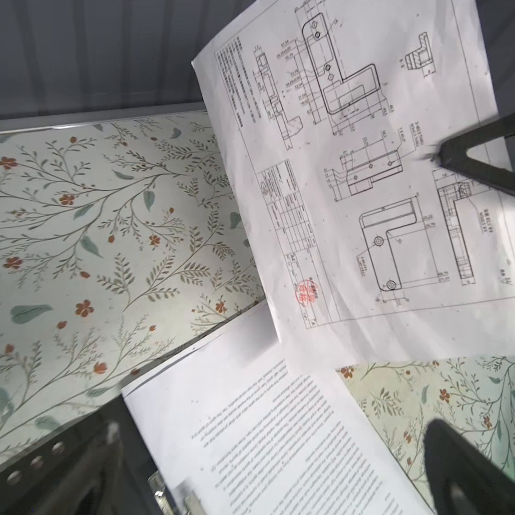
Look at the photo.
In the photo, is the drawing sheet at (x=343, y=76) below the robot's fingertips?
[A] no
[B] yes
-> A
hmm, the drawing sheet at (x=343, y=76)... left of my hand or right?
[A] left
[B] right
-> B
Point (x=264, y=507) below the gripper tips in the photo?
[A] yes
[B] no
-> A
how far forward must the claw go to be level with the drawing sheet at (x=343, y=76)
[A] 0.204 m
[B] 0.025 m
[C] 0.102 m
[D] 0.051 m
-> A
